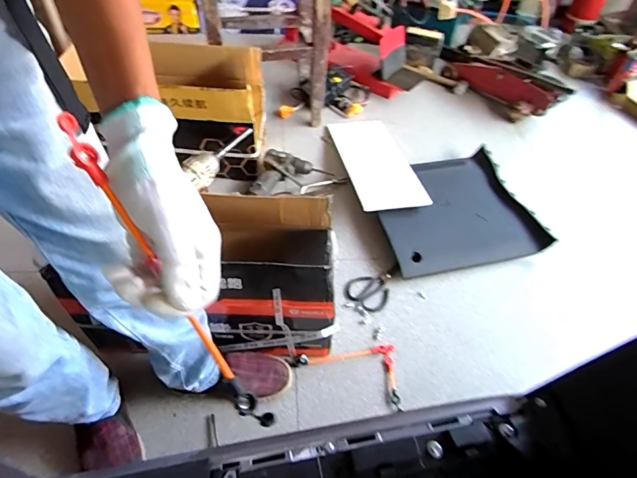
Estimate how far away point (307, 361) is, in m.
0.883
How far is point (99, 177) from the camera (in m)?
0.289
